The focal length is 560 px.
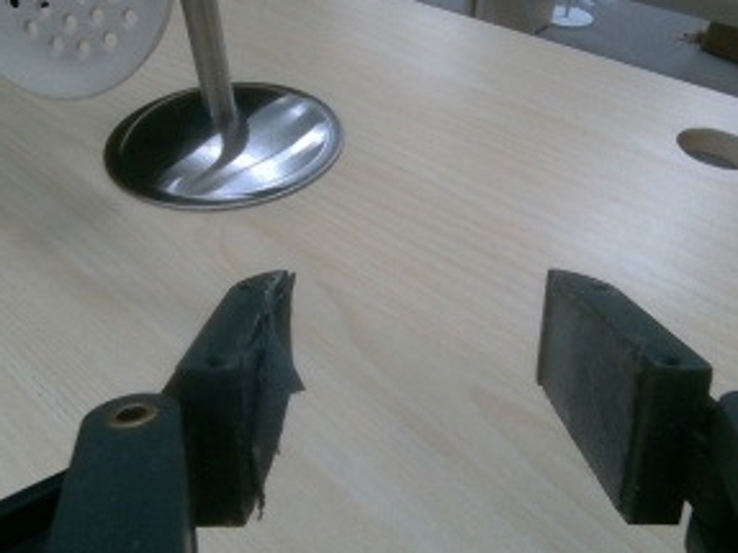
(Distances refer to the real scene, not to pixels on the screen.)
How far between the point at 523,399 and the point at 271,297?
0.522ft

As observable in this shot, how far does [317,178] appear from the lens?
32.5 centimetres

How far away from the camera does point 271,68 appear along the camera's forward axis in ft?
1.391

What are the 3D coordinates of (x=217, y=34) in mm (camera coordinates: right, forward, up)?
(-83, 305, 133)

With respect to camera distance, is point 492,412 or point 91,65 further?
point 91,65

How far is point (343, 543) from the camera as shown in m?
0.183

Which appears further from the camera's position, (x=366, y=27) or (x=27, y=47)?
(x=366, y=27)

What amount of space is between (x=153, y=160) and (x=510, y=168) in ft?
0.694

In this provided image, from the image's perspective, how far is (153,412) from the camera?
0.067 m

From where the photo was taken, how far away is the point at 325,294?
26.1 centimetres

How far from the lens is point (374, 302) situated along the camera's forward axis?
25.8cm

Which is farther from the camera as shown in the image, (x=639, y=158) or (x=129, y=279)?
(x=639, y=158)

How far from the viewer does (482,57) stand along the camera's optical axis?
1.456 ft

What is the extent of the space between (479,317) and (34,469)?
185 millimetres

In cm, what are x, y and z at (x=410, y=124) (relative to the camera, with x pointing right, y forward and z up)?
(2.7, 36.9, 10.0)

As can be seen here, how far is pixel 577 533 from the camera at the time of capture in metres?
0.186

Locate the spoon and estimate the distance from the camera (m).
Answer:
(63, 19), 0.241 m

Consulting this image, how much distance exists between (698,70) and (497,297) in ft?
6.321
